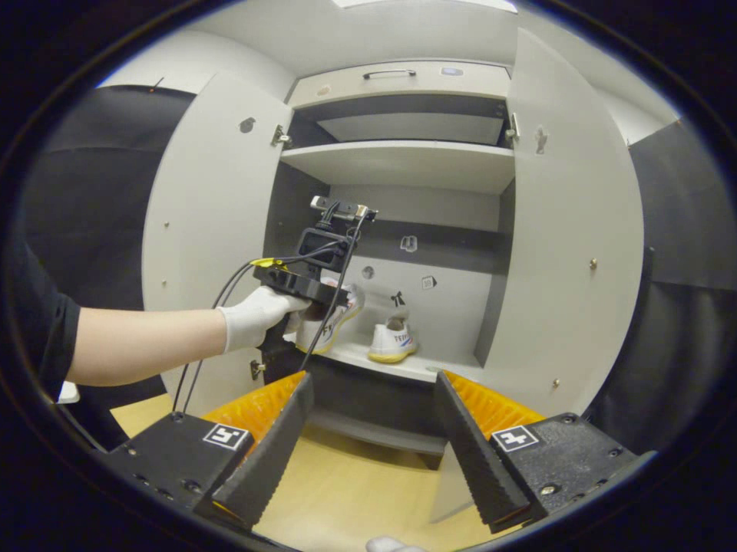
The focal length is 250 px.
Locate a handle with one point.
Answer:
(389, 74)

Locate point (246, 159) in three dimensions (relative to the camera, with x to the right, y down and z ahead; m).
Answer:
(-0.238, -0.258, 0.385)

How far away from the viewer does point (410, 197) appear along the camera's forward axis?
65.1cm

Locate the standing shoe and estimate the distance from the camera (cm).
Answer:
[393,341], 44.3 cm

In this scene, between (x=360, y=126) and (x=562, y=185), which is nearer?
(x=562, y=185)

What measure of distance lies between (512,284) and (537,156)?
0.20 m

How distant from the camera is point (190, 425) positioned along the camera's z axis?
59 mm

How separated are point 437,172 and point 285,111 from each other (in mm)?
394

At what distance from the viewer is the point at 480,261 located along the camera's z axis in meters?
0.60

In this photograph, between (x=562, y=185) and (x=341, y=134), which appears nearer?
(x=562, y=185)

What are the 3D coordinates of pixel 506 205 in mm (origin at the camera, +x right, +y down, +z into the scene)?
(314, -185, 479)

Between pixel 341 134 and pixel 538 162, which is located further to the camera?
pixel 341 134

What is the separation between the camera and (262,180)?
0.44 m

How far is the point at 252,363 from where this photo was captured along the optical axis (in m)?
0.47

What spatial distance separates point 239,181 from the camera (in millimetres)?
389

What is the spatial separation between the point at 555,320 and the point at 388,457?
1.802ft

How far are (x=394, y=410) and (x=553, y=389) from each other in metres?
0.48

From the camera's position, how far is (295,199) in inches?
22.61

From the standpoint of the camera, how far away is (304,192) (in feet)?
1.97
